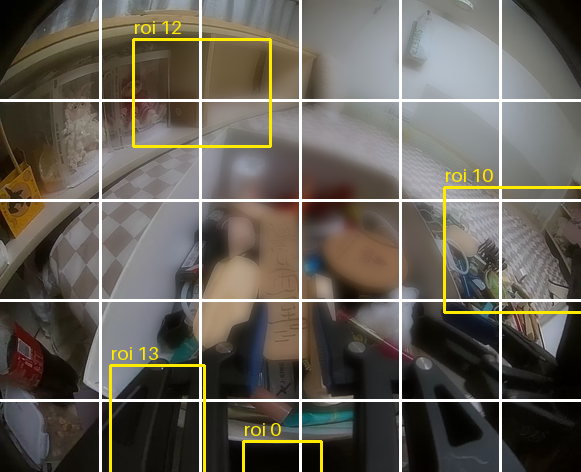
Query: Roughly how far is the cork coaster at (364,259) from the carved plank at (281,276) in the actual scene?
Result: They're about 8.9 centimeters apart.
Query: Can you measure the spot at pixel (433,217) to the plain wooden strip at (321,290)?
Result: approx 37.2 centimeters
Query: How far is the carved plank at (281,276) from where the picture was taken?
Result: 19.8 centimeters.
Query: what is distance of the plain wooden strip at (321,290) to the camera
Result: Maybe 18.1 centimeters.
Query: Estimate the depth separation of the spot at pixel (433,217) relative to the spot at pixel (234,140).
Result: Just about 13.1 centimeters.
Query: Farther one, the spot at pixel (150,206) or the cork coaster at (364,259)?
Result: The spot at pixel (150,206) is farther.
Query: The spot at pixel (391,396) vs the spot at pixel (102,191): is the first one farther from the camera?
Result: No.
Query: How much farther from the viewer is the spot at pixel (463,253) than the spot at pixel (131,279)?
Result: 25.3 centimeters behind.
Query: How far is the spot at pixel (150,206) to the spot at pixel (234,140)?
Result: That's roughly 15.7 centimeters.
